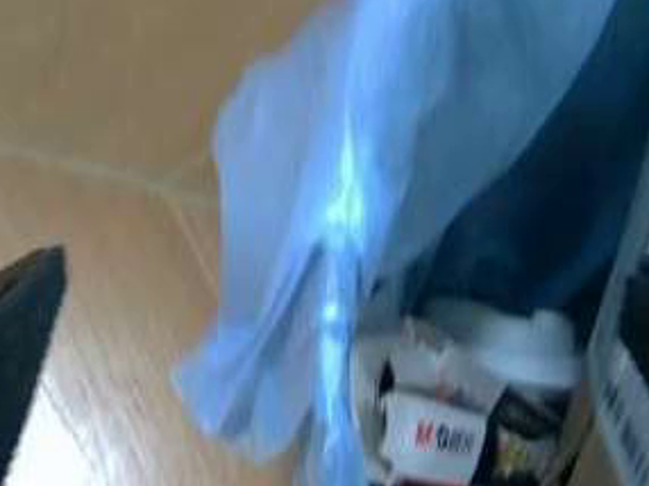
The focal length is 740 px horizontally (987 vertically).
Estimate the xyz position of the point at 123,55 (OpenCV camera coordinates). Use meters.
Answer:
(-0.105, -0.072, 0.376)

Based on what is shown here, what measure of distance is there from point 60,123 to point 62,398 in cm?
10.4

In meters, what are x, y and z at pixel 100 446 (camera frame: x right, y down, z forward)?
(-0.103, 0.070, 0.330)

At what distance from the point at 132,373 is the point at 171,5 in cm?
14.8

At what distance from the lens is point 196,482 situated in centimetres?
33.0

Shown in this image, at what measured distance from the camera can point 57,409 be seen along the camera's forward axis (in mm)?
331

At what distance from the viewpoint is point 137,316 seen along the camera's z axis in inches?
13.62

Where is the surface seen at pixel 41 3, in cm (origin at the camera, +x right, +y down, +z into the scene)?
(-14.8, -9.4, 37.7)

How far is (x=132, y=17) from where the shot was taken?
1.254ft

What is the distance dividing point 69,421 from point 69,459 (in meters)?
0.013

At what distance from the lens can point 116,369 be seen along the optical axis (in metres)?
0.339

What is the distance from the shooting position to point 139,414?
0.335m

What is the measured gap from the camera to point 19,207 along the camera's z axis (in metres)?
0.351

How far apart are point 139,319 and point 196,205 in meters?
0.051

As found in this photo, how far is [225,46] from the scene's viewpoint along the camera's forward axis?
38.6cm

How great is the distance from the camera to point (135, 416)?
33.5 cm
